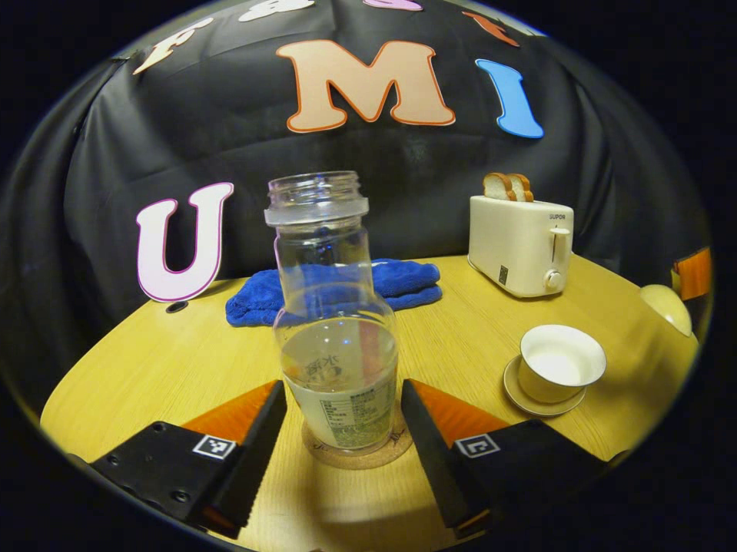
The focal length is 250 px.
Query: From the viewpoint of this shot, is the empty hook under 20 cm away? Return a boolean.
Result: The camera can't see the empty hook from here.
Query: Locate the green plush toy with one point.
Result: I don't see any green plush toy in this image.
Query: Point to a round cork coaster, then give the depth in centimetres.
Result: x=356, y=458, 12.5 cm
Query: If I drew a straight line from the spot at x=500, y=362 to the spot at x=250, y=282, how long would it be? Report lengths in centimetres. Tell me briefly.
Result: Roughly 39.1 cm in a straight line.
